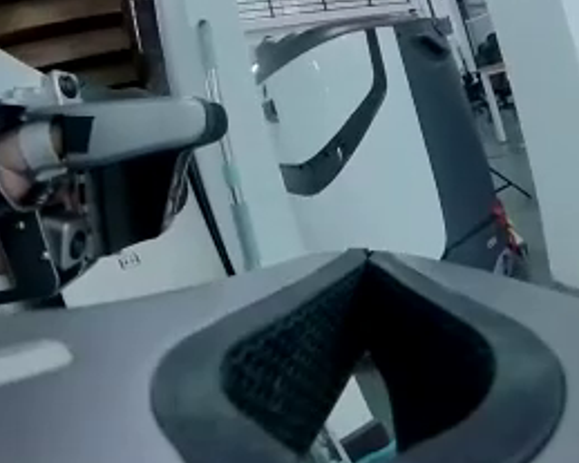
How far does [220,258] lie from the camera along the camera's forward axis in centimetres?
144.1

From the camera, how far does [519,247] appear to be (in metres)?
1.14

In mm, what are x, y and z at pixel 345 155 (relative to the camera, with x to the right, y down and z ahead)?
(154, -208, 940)

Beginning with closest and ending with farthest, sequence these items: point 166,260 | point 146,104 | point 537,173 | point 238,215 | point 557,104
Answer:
point 146,104
point 238,215
point 557,104
point 537,173
point 166,260

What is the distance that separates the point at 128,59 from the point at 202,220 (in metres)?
1.32

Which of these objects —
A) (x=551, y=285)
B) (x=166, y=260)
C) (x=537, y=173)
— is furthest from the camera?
(x=166, y=260)

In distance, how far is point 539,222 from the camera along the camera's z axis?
138.3 cm

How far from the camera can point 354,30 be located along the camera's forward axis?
0.84 m

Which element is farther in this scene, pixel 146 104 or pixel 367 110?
pixel 367 110

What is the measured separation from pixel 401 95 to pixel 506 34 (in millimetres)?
377

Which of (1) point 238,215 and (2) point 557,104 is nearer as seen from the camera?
(1) point 238,215

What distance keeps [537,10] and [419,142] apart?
527 mm

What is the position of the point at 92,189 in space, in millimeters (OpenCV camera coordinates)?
(-121, -18, 207)

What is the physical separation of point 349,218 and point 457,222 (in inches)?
13.94

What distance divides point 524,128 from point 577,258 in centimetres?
46.7

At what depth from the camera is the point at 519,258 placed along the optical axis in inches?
45.70

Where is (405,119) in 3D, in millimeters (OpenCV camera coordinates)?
(341, -317, 928)

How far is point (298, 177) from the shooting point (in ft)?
3.51

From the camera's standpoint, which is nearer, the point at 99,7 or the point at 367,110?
the point at 367,110

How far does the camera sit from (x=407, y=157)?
95.4 cm

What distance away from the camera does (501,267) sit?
113.1 cm

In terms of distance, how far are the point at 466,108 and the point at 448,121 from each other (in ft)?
0.44

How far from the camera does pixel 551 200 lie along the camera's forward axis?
882mm
